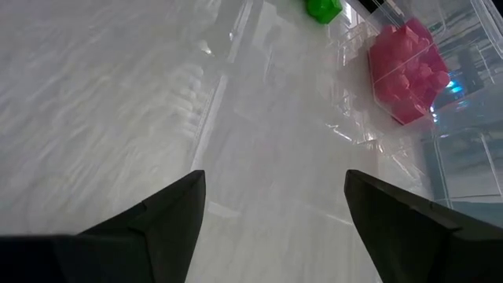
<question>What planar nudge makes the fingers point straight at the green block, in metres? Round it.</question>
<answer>Right 0.09 meters, up 0.10 meters.</answer>
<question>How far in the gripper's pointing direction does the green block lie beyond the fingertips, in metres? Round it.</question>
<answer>0.30 meters.</answer>
